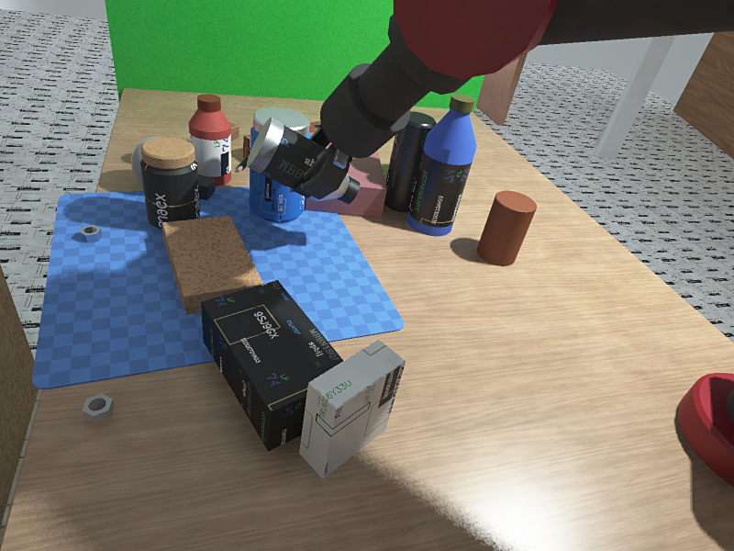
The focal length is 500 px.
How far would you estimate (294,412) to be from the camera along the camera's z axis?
1.257 ft

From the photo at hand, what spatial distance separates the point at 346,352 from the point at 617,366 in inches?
11.65

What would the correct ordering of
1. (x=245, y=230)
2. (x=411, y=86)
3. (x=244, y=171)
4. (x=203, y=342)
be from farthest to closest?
(x=244, y=171), (x=245, y=230), (x=203, y=342), (x=411, y=86)

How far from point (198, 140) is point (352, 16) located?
1.607 feet

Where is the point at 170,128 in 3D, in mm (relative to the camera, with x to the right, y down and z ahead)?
(-331, -247, 838)

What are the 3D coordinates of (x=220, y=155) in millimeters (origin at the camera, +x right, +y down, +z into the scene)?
(-201, -165, 686)

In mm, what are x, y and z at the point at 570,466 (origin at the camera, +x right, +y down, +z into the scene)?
(175, 164, 430)

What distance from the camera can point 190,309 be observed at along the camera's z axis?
49.4 centimetres

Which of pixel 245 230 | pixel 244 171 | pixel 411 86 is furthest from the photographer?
pixel 244 171

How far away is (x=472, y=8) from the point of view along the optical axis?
0.306 m

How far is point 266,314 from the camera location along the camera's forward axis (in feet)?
1.452

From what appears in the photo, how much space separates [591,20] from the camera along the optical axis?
0.308 m

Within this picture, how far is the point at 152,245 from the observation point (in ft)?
1.894

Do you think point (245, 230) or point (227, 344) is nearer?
point (227, 344)

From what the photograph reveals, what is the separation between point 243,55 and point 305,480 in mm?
847

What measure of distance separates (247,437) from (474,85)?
98.6 centimetres

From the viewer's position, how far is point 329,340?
0.502 meters

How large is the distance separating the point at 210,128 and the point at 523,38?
471 millimetres

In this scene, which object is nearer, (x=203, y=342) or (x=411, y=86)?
(x=411, y=86)

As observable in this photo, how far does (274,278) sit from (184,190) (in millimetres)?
146

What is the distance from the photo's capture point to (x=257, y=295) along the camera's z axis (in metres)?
0.461

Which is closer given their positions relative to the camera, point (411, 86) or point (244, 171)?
point (411, 86)

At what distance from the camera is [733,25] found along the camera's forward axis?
295 millimetres
